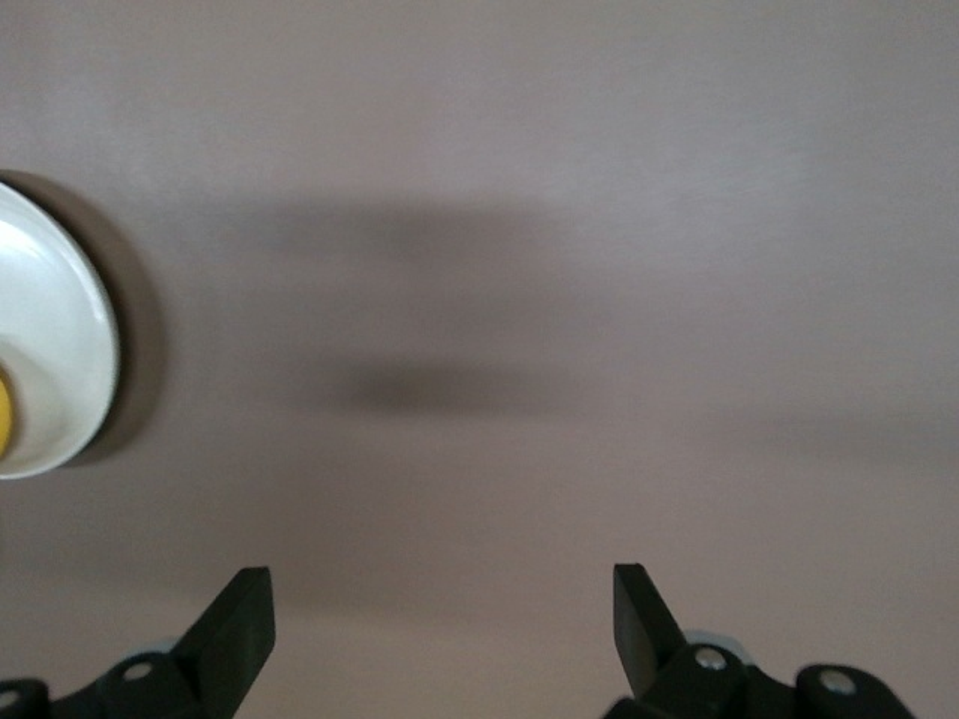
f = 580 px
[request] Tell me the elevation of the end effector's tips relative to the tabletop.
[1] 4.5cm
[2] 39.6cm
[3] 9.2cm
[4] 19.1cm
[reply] 4
